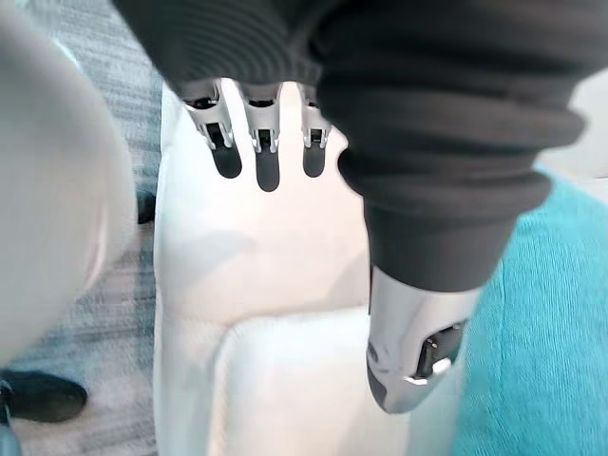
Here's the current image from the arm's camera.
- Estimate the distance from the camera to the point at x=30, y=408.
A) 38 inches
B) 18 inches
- B
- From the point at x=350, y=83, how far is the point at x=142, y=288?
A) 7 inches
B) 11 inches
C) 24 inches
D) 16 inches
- C
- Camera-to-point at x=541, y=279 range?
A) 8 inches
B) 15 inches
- A
